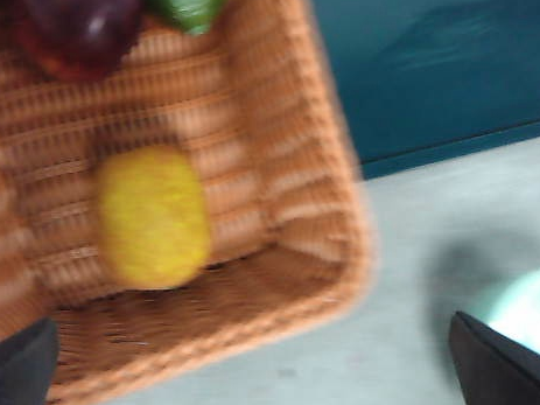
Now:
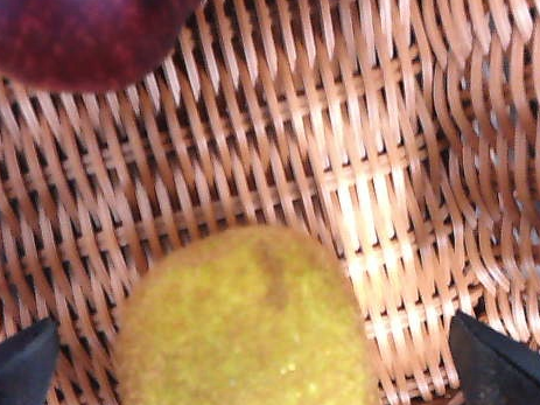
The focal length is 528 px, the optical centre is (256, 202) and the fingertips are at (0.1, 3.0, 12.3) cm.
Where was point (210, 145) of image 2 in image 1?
[126, 124]
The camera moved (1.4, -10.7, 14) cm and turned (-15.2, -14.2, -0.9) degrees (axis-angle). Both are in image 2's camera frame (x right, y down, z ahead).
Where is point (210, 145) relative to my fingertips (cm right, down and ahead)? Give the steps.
Same point in image 1: (126, 124)
Lens distortion: small
With the camera's turn undone = (126, 124) rotated by (15.2, 14.2, 0.9) degrees = (258, -26)
Shift in y = -26 - 145 = -171 px
Pixels from centre = -26 - 202 = -228 px
Depth = (focal length · move down - pixels from centre · move ahead) / shift = (528 · (-10.7) - (-228) · 14) / (-171) = (-5649.6 - (-3192)) / (-171) = -2457.6 / (-171) = 14.4 cm
Right of the camera = (x - centre x) · depth / focal length = (210 - 256) · 14.4 / 528 = -1.3 cm
Down from the camera = (y - centre y) · depth / focal length = (145 - 202) · 14.4 / 528 = -1.6 cm
Offset = (right, down, depth) - fingertips = (-1.3, -1.6, 14.4) - (0.1, 3.0, 12.3) = (-1.4, -4.6, 2.1) cm
Is that point where the fingertips would close? no
